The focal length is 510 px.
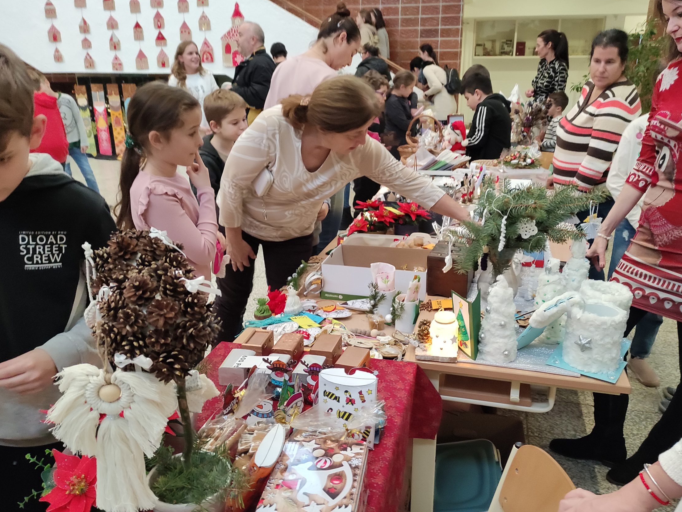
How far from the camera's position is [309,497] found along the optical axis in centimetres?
84

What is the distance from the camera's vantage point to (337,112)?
180 centimetres

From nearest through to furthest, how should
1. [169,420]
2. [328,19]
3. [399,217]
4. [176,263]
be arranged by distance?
[176,263] < [169,420] < [399,217] < [328,19]

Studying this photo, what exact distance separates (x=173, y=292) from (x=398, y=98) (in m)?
4.85

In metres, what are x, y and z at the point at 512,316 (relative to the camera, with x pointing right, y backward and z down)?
(0.49, -1.46, 0.18)

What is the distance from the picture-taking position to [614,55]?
8.80ft

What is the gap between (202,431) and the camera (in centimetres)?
105

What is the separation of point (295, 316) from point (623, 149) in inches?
70.2

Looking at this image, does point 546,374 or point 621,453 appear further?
point 621,453

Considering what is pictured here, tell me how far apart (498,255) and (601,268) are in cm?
65

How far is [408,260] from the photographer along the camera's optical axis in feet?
7.19

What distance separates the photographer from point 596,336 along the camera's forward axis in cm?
140

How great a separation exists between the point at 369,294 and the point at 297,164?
580 millimetres

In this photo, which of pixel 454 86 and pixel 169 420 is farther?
pixel 454 86

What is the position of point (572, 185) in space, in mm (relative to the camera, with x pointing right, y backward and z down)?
(726, -1590, -220)

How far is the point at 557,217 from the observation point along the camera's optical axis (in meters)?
1.58

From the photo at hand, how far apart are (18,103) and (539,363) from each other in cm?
142

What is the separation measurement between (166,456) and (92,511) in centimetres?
15

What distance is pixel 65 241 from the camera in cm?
114

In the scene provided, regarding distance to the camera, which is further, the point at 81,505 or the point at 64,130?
the point at 64,130

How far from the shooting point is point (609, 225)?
6.30 ft

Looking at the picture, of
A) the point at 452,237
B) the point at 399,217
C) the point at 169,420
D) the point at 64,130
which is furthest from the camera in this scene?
the point at 64,130

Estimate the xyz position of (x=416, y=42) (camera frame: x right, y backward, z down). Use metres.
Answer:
(1.21, -8.29, -3.41)
